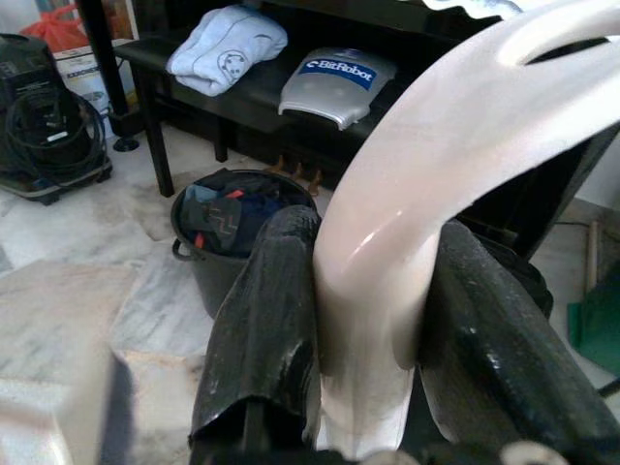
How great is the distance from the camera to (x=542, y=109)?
7.1cm

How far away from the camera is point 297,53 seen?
0.844 metres

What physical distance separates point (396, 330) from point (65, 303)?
3.378ft

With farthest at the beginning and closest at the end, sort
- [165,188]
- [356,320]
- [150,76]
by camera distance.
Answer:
[165,188]
[150,76]
[356,320]

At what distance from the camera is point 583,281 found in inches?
41.94

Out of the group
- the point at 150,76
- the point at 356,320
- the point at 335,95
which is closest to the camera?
the point at 356,320

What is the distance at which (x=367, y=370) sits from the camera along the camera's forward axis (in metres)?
0.073

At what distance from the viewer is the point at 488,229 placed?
96.0cm

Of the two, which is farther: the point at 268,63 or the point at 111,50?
the point at 111,50

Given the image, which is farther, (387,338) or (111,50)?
(111,50)

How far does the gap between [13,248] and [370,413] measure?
1208 mm

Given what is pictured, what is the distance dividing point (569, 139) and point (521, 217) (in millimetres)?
946

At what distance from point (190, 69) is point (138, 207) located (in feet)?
1.772

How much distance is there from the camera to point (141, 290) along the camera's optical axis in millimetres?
940

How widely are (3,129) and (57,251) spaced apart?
1.100 feet

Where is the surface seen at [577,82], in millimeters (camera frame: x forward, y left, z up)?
(69, -47, 25)

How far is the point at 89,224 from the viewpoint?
108.8cm

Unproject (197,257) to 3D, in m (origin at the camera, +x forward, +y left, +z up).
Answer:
(0.714, 0.209, -0.059)

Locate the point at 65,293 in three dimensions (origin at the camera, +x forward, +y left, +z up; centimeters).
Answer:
(92.0, 58.1, -16.1)

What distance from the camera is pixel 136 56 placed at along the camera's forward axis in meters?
0.886

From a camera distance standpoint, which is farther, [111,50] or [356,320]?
[111,50]

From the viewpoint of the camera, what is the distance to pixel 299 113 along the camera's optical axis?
689 mm

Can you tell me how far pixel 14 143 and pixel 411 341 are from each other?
4.015ft
